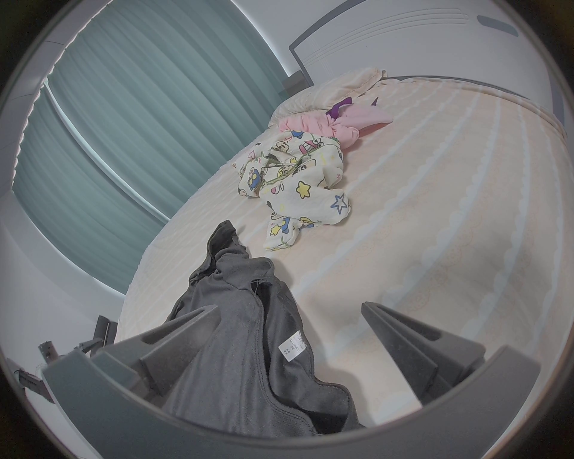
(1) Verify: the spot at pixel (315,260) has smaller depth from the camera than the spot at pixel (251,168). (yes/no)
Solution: Yes
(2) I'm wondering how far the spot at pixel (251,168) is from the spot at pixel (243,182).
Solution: My estimate is 4 cm.
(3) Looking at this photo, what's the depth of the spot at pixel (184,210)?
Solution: About 89 cm.
